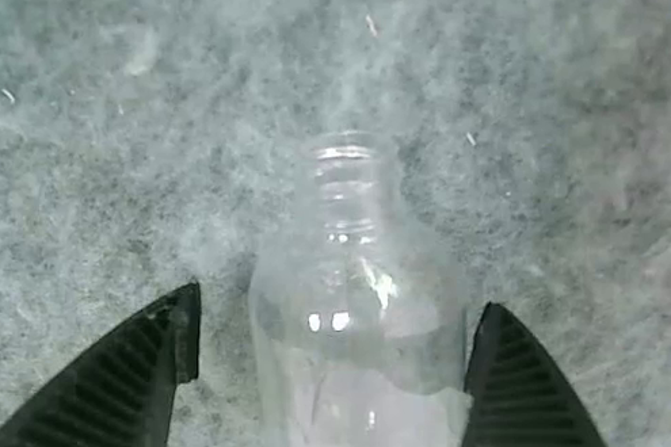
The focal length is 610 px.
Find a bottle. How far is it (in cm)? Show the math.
Location: (357, 304)
Endpoints: (253, 336), (463, 329)
Size in pixels = √((463 − 253)² + (336 − 329)²) = 210 px
Real size ≈ 4.8 cm
Distance = focal length × real size / size in pixels = 610 × 4.8 / 210 = 13.9 cm
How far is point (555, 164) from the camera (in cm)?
13.7
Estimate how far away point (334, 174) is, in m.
0.133
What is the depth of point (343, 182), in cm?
13.3
